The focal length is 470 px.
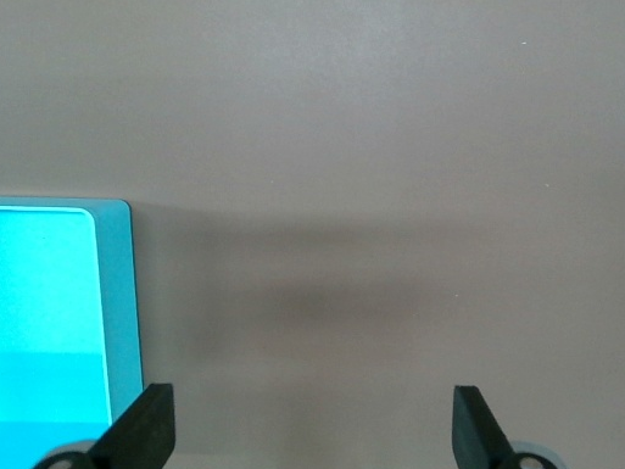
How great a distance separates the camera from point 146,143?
1.817 ft

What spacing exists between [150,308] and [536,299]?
1.584 ft

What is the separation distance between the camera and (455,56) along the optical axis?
0.508m

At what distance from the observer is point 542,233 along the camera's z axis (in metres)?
0.552

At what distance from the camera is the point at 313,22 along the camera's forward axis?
50.8 cm

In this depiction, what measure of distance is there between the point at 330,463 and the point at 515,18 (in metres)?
0.604

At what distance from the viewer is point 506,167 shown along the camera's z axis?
1.755 ft

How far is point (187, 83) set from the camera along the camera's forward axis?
534mm

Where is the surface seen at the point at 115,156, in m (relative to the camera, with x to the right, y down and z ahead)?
(-0.228, -0.091, 0.560)

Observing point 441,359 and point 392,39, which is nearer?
point 392,39

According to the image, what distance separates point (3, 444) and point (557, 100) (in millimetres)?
779

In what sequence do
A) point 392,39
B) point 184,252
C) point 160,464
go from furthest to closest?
point 184,252 → point 392,39 → point 160,464

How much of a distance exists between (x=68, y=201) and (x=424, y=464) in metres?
0.561

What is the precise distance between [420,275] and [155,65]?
0.393 metres

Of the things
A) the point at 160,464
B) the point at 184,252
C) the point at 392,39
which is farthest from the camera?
the point at 184,252

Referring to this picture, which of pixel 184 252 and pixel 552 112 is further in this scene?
pixel 184 252

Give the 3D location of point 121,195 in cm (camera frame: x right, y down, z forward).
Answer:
(-22.5, -4.7, 57.2)

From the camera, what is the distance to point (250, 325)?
1.986ft

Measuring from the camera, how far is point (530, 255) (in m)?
0.560

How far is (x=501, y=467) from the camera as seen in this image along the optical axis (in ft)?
0.352

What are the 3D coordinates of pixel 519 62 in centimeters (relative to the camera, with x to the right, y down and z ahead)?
(23.2, -19.2, 50.5)

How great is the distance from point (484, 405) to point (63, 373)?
2.051 ft

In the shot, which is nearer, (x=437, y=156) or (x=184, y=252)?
(x=437, y=156)
